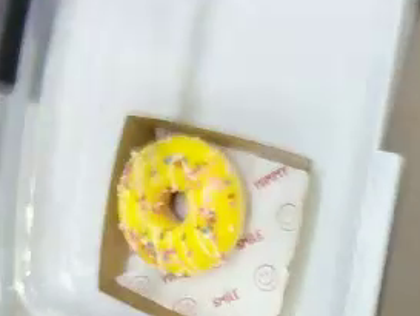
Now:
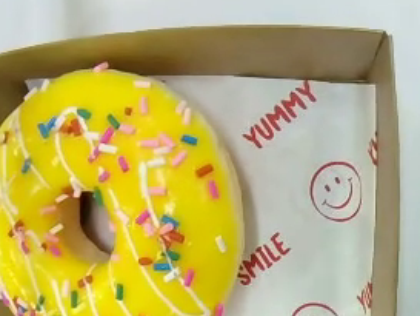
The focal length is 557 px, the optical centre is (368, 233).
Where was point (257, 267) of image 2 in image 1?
[246, 242]
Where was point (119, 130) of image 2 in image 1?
[199, 170]
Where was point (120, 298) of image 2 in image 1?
[183, 240]
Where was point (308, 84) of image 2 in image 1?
[285, 166]
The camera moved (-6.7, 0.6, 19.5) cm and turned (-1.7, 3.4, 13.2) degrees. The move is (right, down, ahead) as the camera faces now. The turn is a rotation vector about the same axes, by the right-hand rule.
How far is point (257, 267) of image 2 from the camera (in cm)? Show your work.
In image 1: (246, 242)
Lens distortion: small
Without the rotation = (246, 242) rotated by (1.7, -3.4, -13.2) degrees = (215, 257)
Parallax in x = 215 − 257 = -42 px
Pixels from centre = 215 − 368 = -153 px
Depth = (focal length × move right − pixels from centre × move ahead) / parallax = (557 × (-6.7) − (-153) × 19.5) / (-42) = (-3731.9 − (-2983.5)) / (-42) = -748.4 / (-42) = 17.8 cm
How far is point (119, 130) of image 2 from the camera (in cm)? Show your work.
In image 1: (199, 170)
Lens distortion: too large to triangulate
Estimated depth ≈ 13.8 cm
